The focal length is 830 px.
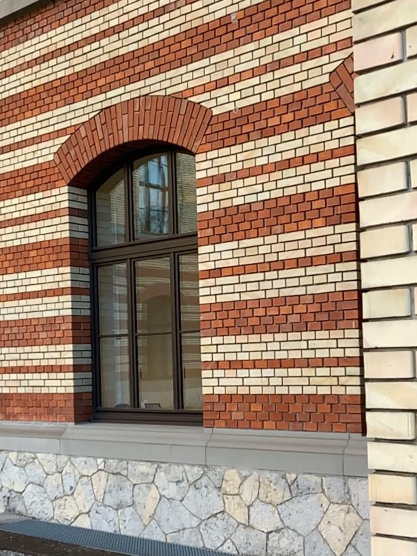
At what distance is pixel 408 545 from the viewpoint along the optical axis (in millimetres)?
1787

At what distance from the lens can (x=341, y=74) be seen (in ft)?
8.12

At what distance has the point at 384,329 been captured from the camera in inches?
73.3

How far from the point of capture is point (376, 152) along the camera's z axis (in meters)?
1.90
